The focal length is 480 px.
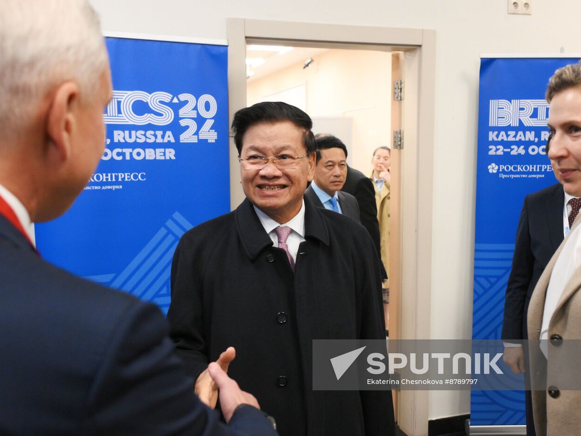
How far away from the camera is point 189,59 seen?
246 cm

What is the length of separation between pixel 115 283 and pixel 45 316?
6.83 feet

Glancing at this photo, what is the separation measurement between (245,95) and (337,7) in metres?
0.75

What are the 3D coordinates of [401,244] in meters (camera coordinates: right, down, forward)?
(0.74, 0.18, 3.17)

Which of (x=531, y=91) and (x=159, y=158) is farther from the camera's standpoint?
(x=531, y=91)

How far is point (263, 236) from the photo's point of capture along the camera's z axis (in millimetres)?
1561

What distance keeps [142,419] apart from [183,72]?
2.22 metres

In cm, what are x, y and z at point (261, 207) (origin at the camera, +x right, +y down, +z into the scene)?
(-10, -3, 165)

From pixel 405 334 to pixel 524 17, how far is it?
2.19 meters

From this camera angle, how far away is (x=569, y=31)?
3109 millimetres

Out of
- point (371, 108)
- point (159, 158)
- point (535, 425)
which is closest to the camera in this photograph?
point (535, 425)

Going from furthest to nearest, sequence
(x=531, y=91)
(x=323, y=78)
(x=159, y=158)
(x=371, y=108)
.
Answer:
(x=323, y=78) → (x=371, y=108) → (x=531, y=91) → (x=159, y=158)

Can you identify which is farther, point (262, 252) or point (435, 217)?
point (435, 217)

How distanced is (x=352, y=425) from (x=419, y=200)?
180cm

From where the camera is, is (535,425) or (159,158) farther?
(159,158)

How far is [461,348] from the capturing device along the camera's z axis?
3169 millimetres

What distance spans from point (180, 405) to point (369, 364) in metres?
1.26

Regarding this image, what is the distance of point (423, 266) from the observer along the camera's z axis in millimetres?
3067

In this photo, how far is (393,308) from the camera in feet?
10.9

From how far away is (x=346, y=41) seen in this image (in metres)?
2.79

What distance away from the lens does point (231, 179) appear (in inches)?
105

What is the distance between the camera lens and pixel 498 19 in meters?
3.02

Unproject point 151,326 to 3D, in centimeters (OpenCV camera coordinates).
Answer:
(-15, 11, 50)
